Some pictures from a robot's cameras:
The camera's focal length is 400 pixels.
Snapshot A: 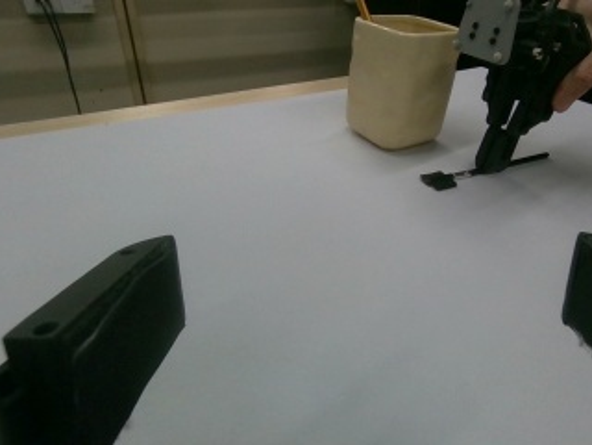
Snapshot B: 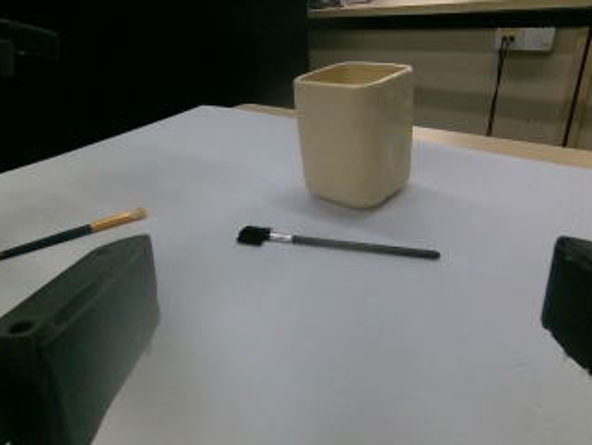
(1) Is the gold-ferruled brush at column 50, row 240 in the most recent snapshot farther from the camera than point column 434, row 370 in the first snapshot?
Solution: yes
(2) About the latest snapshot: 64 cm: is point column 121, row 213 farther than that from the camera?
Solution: no
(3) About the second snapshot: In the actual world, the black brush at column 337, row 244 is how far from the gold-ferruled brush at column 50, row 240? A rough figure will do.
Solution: 26 cm
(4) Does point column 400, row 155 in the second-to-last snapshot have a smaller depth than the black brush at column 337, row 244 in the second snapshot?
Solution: no
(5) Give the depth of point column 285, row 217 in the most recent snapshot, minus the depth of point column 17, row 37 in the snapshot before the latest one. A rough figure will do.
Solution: -84 cm
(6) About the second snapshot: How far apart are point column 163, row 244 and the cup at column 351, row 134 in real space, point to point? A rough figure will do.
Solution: 18 cm
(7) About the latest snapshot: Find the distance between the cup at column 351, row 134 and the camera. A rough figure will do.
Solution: 31 cm
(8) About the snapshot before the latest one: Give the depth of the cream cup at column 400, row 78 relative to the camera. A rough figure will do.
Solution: 35 cm
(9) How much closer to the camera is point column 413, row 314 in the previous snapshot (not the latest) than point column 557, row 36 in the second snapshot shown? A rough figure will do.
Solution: 98 cm
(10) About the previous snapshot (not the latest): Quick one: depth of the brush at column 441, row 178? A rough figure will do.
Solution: 35 cm
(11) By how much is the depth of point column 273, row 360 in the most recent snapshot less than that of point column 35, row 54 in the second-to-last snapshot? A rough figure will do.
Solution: 101 cm
